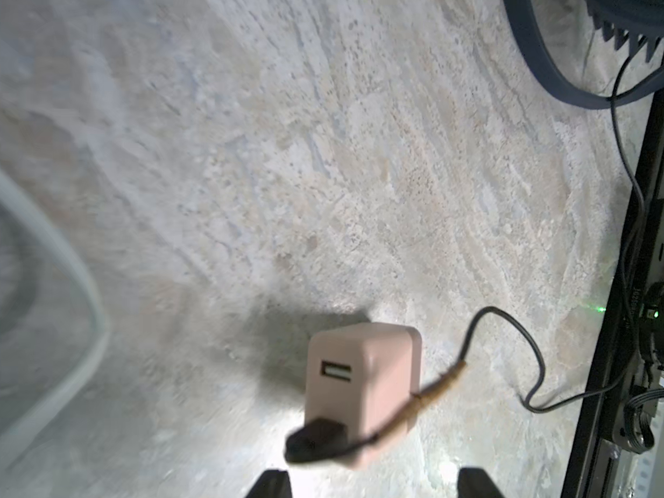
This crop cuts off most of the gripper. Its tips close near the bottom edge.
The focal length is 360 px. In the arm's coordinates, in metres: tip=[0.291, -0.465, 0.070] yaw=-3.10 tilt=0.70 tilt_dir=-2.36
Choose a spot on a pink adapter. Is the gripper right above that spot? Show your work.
Pink adapter: at (360, 384)
Spot straight below the gripper: (330, 441)
Error right in the picture ≈ 0.009 m
Error up in the picture ≈ 0.017 m
Picture right, in the arm's axes = (cos(yaw), sin(yaw)) = (cos(-3.10), sin(-3.10)) = (-0.999, -0.042)
Picture up, in the arm's axes = (-sin(yaw), cos(yaw)) = (0.042, -0.999)
Move = error right * picture right + error up * picture up = 0.009 * (-0.999, -0.042) + 0.017 * (0.042, -0.999) = (-0.008, -0.017) m
Target = tip + move = (0.291, -0.465) + (-0.008, -0.017) = (0.283, -0.482) m
Length of the move = sqrt((-0.008)^2 + (-0.017)^2) = 0.019 m
Lined up (within 0.02 m)? 0.019 < 0.02, so yes
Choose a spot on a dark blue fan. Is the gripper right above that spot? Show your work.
Dark blue fan: at (656, 9)
Spot straight below the gripper: (330, 441)
Error right in the picture ≈ 0.157 m
Error up in the picture ≈ 0.169 m
Picture right, in the arm's axes = (cos(yaw), sin(yaw)) = (cos(-3.10), sin(-3.10)) = (-0.999, -0.042)
Picture up, in the arm's axes = (-sin(yaw), cos(yaw)) = (0.042, -0.999)
Move = error right * picture right + error up * picture up = 0.157 * (-0.999, -0.042) + 0.169 * (0.042, -0.999) = (-0.150, -0.175) m
Target = tip + move = (0.291, -0.465) + (-0.150, -0.175) = (0.141, -0.640) m
Length of the move = sqrt((-0.150)^2 + (-0.175)^2) = 0.230 m
Lined up (within 0.02 m)? 0.230 >= 0.02, so no
